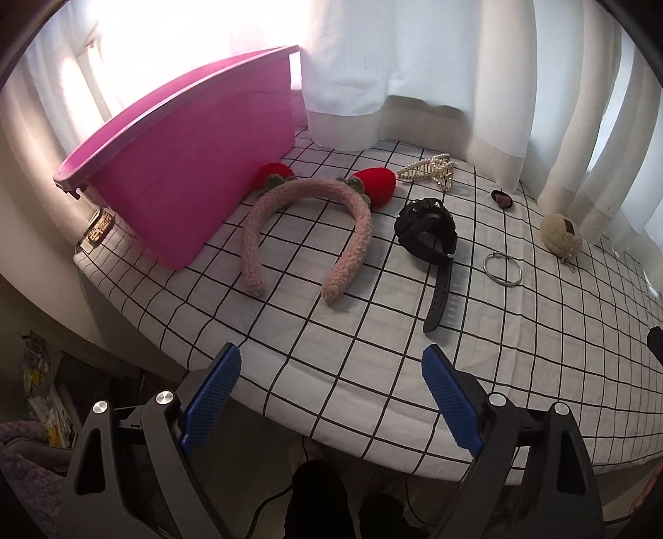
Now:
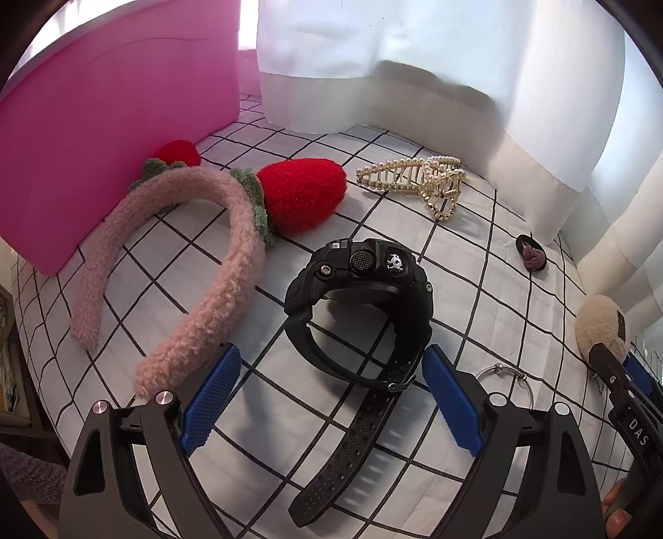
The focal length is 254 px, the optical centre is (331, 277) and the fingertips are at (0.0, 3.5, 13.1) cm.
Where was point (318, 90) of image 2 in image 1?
[355, 122]
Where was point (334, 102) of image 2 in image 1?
[365, 128]
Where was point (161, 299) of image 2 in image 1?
[312, 252]
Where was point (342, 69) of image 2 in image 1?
[369, 107]
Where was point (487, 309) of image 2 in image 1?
[481, 229]
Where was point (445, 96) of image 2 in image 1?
[432, 114]
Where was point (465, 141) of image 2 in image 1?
[449, 140]
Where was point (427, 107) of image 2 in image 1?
[421, 122]
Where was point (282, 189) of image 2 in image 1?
[370, 185]
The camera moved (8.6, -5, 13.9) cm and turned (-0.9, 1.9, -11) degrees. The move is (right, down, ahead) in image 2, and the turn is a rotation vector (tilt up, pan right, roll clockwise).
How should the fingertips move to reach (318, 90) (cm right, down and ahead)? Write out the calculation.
In image 1: (355, 122)
Lens distortion: too large to triangulate
Estimated depth ≈ 20.1 cm
Right of the camera ≈ -1.3 cm
Down from the camera ≈ -18.4 cm
From the fingertips = (right, down, depth) − fingertips = (-1.3, -18.4, 20.1) − (0.0, 3.5, 13.1) = (-1.3, -21.9, 7.0) cm
Between the fingers? no
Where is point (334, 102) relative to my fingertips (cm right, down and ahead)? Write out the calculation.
In image 1: (365, 128)
Lens distortion: too large to triangulate
Estimated depth ≈ 21.5 cm
Right of the camera ≈ 0.3 cm
Down from the camera ≈ -17.9 cm
From the fingertips = (right, down, depth) − fingertips = (0.3, -17.9, 21.5) − (0.0, 3.5, 13.1) = (0.3, -21.4, 8.4) cm
Between the fingers? no
